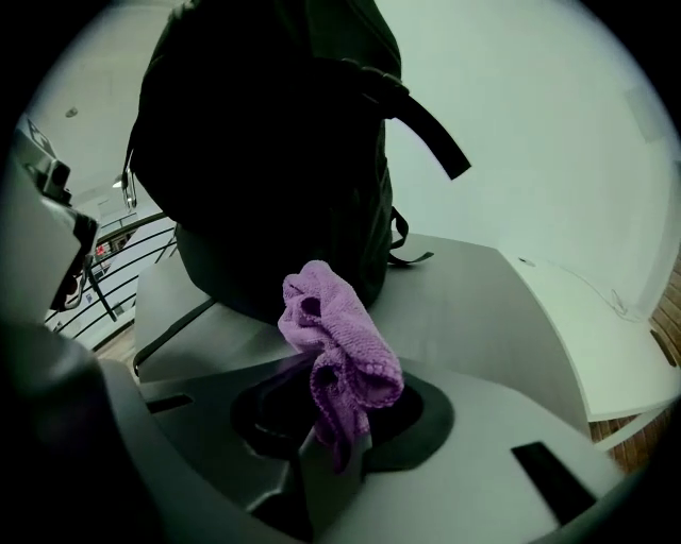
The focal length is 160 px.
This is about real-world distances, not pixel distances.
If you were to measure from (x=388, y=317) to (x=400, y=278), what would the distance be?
0.117m

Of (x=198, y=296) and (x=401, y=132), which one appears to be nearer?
(x=198, y=296)

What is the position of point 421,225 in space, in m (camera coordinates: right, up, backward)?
(0.310, 0.194, -0.590)

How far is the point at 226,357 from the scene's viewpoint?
0.528ft

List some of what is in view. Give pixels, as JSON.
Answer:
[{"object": "bunched purple cloth", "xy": [337, 345]}]

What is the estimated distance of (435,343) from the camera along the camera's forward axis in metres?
0.176

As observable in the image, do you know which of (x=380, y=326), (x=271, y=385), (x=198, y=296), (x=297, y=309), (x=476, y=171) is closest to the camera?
(x=271, y=385)

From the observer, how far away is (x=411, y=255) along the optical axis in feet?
1.373

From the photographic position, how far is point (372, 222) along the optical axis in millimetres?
166

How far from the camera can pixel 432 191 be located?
51.6cm

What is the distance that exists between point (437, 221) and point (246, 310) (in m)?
0.661

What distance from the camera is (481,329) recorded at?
7.23 inches

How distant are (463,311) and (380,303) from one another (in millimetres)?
138

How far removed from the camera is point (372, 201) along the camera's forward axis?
15.4 centimetres

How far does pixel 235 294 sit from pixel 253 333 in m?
0.060

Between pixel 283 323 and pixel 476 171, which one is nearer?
pixel 283 323

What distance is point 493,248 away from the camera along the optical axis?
47.7 cm

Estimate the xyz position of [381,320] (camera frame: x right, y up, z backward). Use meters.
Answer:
(0.053, -0.065, -0.218)
